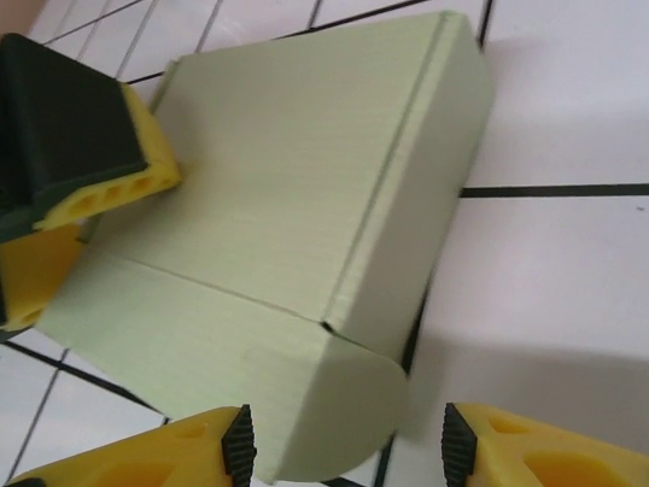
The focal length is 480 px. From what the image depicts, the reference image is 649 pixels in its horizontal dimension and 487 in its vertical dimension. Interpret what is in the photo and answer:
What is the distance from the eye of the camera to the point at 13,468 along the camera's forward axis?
24.2 cm

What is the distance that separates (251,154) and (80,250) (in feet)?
0.346

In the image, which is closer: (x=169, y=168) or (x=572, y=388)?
(x=572, y=388)

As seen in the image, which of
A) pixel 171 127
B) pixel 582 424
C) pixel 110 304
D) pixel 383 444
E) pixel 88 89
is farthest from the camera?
pixel 171 127

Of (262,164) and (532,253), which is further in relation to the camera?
(262,164)

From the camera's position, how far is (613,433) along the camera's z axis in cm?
11.0

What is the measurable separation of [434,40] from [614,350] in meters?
0.100

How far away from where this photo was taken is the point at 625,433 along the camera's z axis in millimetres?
109

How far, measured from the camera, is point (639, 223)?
12.6 centimetres

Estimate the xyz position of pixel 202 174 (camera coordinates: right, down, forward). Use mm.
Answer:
(-46, -26, 182)

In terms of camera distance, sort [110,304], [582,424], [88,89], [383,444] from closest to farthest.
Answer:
[582,424] → [383,444] → [88,89] → [110,304]

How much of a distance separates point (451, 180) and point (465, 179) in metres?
0.010

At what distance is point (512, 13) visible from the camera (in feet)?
0.598

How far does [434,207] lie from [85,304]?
143 mm

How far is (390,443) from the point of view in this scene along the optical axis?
140 millimetres

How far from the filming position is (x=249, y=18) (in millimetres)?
299

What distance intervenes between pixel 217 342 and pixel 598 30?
0.161m

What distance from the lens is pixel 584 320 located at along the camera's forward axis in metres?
0.124

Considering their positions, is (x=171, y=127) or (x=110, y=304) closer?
(x=110, y=304)

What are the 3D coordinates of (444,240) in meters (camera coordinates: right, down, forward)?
(0.040, -0.001, 0.157)

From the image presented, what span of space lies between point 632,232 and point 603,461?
83 millimetres

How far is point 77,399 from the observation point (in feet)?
0.769

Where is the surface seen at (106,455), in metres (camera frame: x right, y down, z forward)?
(-0.032, 0.031, 0.070)
